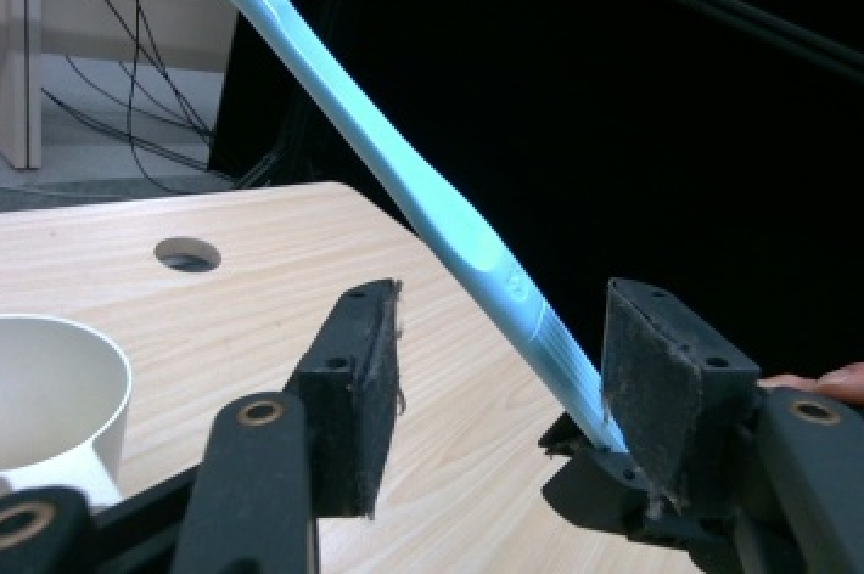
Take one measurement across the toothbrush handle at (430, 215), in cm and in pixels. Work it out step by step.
Real span ≈ 1.1 cm
Opposite edges: (414, 230), (459, 192)
Apparent span = √((459 − 414)² + (230 − 192)²) = 59 px
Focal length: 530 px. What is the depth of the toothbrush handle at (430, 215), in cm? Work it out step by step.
Depth = focal length × real span / apparent span = 530 × 1.1 / 59 = 9.9 cm
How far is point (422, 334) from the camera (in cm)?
46.8
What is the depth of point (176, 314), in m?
0.372
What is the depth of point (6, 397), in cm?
21.7
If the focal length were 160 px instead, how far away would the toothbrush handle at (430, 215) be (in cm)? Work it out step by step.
Depth = focal length × real span / apparent span = 160 × 1.1 / 59 = 3.0 cm
